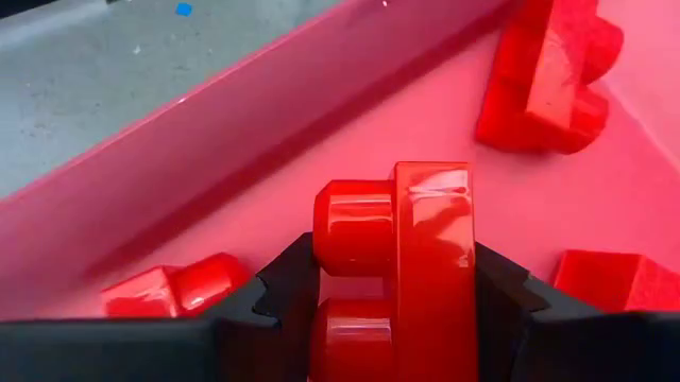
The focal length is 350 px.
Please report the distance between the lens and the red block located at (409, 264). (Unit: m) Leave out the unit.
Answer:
0.076
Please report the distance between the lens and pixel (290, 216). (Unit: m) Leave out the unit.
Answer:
0.132
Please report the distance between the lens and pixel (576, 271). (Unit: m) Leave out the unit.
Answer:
0.131
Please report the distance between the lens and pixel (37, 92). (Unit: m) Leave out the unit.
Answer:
0.140
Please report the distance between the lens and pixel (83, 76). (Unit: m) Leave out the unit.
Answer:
0.142
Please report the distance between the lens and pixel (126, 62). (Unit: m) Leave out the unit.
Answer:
0.145
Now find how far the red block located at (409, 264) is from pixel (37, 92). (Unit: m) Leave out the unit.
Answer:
0.164
